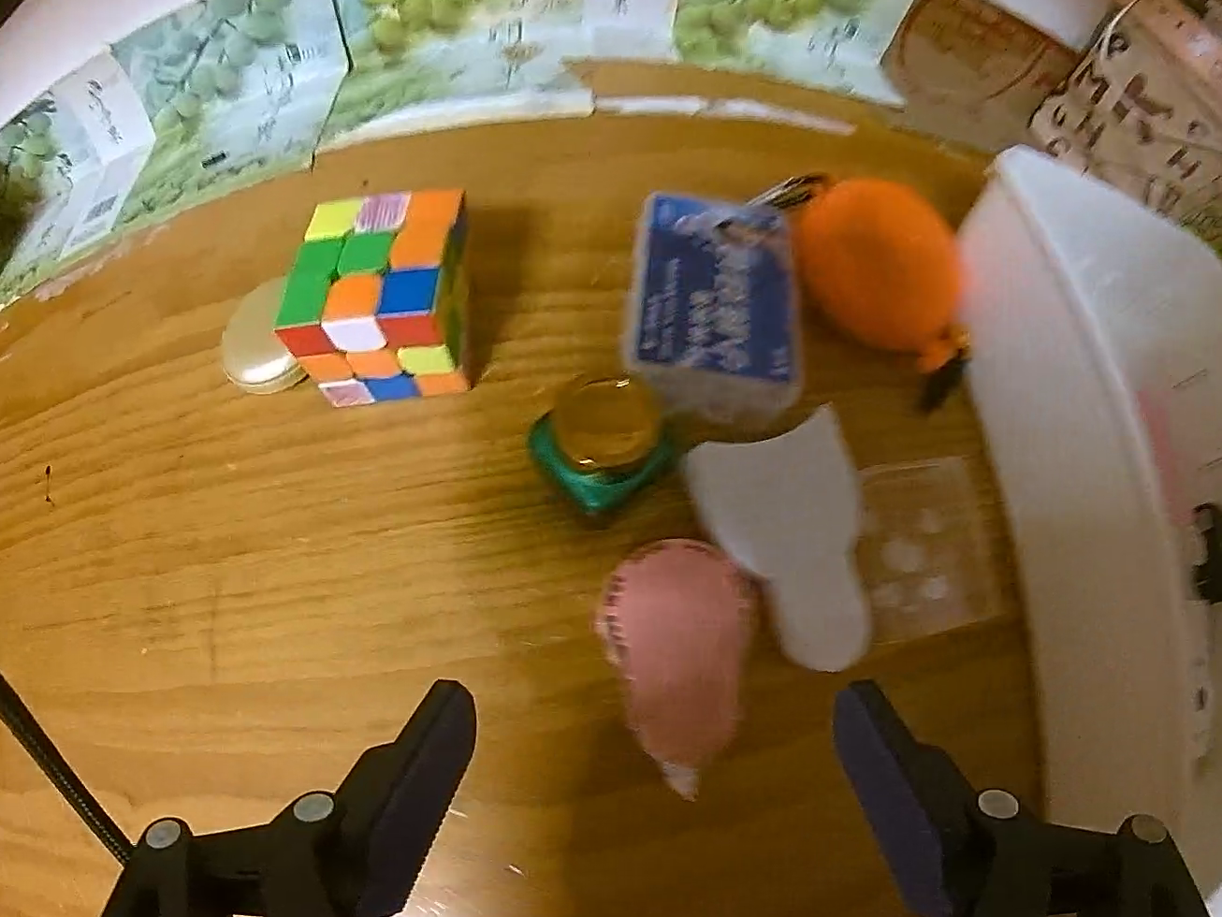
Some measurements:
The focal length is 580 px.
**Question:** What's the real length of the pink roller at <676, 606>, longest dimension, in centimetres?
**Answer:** 6.9cm.

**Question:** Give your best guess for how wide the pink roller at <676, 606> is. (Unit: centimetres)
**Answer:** 4.1cm.

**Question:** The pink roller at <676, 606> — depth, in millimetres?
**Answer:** 177mm.

